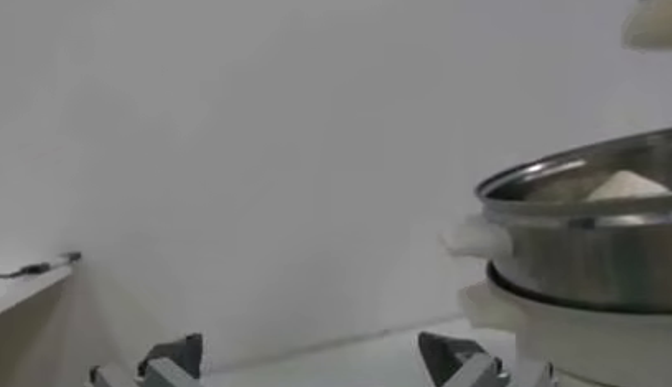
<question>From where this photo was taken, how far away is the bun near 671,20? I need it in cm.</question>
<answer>Close to 50.4 cm.</answer>
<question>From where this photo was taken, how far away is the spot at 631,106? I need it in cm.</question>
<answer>Close to 76.0 cm.</answer>
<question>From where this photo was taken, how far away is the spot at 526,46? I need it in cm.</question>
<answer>Close to 75.0 cm.</answer>
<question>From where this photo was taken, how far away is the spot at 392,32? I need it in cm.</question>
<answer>Close to 74.0 cm.</answer>
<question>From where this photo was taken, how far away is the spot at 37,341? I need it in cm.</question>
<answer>Close to 75.5 cm.</answer>
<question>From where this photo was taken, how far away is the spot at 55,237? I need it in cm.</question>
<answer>Close to 74.2 cm.</answer>
